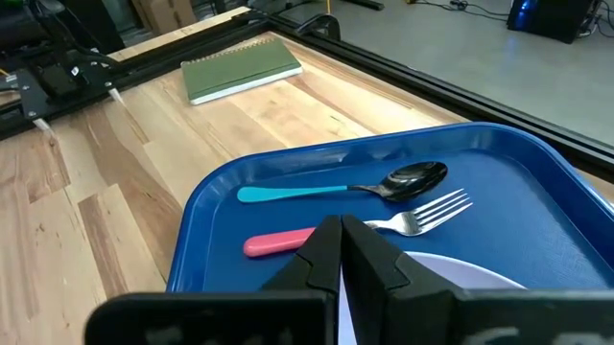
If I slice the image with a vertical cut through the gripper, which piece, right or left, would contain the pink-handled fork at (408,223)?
Right
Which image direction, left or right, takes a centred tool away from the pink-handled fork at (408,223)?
Left
